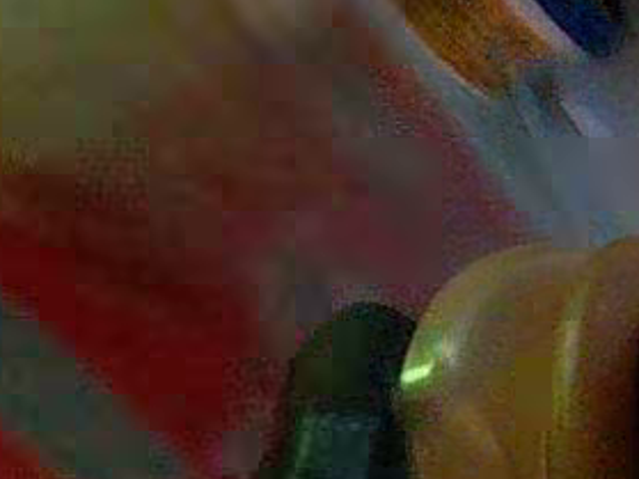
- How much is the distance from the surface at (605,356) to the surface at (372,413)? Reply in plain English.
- 2.3 cm or so.
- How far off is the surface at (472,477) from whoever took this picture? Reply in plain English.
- About 7.5 cm from the camera.
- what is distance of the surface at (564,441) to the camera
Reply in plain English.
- Approximately 7.3 cm.
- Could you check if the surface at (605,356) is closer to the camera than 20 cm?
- yes
